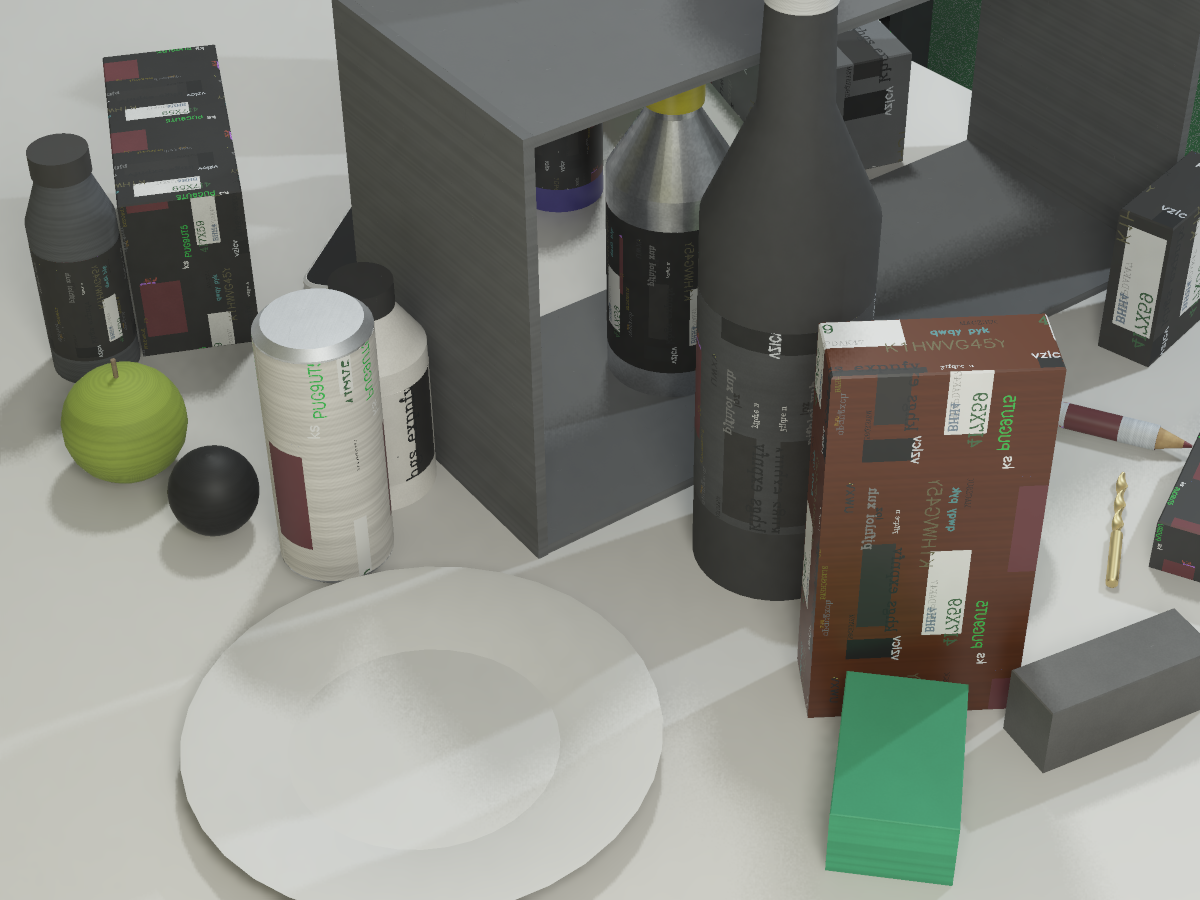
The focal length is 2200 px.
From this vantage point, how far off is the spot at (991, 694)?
37.1 inches
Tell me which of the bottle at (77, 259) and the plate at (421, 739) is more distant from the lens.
The bottle
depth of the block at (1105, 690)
35.8 inches
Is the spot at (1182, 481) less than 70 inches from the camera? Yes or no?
Yes
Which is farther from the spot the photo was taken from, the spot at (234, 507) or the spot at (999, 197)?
The spot at (999, 197)
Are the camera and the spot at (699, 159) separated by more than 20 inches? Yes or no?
Yes
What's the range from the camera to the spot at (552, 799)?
35.6 inches
